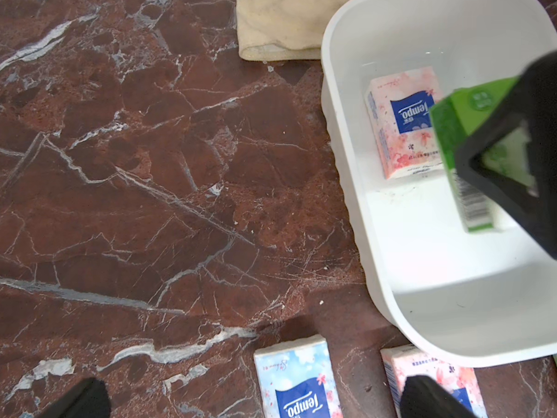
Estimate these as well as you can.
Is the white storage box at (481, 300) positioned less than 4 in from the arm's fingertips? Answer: No
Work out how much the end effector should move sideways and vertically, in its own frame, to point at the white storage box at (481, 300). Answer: 7.0 in to the right / 2.9 in down
